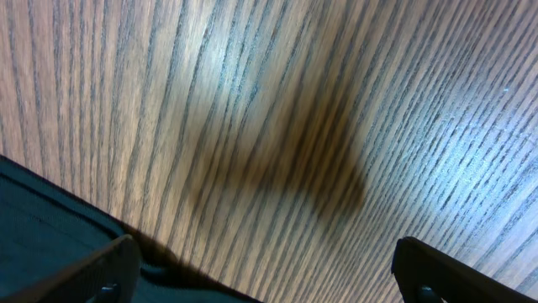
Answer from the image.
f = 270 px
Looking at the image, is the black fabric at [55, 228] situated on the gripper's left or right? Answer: From what I can see, left.
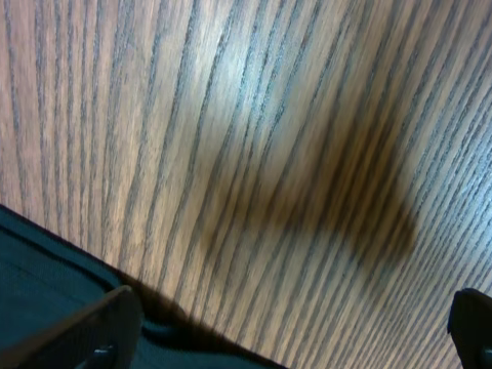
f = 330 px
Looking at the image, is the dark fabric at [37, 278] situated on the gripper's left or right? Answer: From what I can see, left.
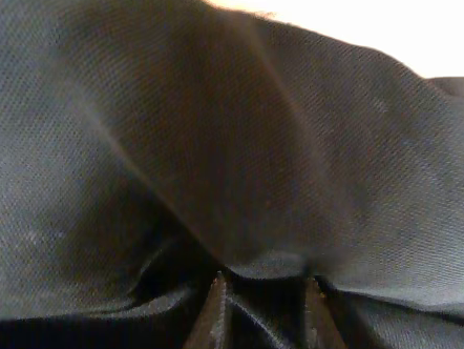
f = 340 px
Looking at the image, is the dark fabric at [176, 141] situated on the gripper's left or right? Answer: From what I can see, left.
